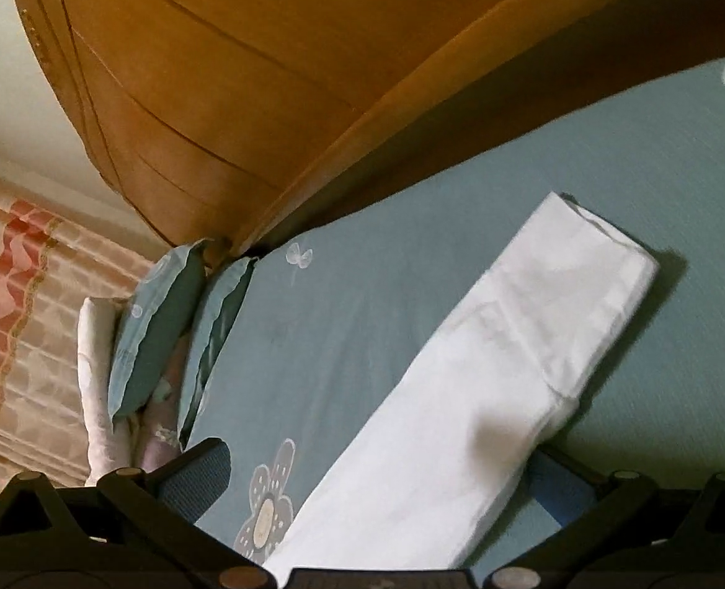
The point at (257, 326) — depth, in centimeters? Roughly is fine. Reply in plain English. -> Looks like 68 cm.
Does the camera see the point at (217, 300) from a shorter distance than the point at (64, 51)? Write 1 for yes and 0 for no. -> 0
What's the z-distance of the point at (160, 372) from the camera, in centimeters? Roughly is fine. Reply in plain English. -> Looks like 95 cm.
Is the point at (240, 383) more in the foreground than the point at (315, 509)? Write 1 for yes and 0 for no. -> 0
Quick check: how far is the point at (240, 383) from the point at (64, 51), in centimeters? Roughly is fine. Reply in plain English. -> Approximately 58 cm.
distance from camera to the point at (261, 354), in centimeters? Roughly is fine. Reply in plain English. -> Roughly 58 cm from the viewpoint.
